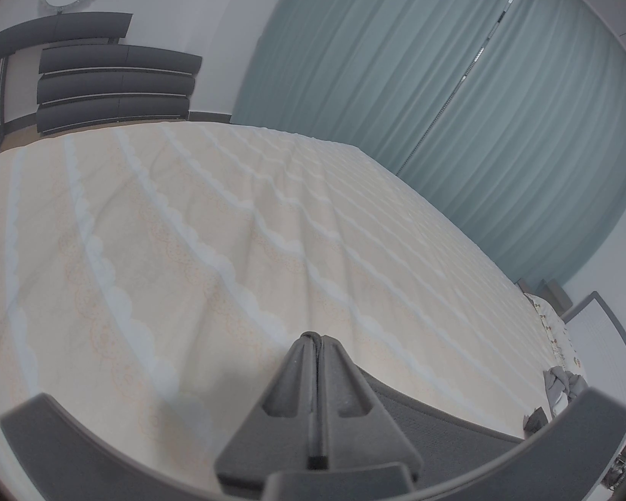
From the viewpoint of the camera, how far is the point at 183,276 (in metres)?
0.132

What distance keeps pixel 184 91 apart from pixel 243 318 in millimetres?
2020

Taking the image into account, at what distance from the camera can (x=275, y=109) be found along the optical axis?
1523 millimetres

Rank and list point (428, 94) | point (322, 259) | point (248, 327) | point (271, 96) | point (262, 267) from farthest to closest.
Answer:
point (271, 96) > point (428, 94) > point (322, 259) > point (262, 267) > point (248, 327)

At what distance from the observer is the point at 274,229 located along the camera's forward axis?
0.217 meters

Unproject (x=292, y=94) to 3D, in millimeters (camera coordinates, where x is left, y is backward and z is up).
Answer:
(179, -1373, 1314)

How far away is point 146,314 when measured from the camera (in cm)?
10.1

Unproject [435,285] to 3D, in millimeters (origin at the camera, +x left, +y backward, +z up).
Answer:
(-212, -307, -63)

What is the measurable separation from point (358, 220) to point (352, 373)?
289 mm

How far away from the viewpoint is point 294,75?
4.203 feet

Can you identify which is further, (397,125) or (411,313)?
(397,125)

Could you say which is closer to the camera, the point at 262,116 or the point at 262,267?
the point at 262,267

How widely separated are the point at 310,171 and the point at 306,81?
1.461 m

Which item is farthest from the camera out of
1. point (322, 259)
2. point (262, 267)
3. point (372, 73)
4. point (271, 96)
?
point (271, 96)

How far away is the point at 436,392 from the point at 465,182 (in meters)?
1.353

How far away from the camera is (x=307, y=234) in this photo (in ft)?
0.775

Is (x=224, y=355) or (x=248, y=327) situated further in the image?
(x=248, y=327)

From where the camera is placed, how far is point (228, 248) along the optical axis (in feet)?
0.556

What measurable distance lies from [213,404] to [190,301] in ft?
0.224

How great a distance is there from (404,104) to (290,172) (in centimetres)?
121.2

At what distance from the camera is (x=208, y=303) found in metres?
0.128

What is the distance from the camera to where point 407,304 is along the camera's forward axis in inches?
9.18

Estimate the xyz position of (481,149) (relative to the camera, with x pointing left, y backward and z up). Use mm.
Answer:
(-1053, -890, 612)
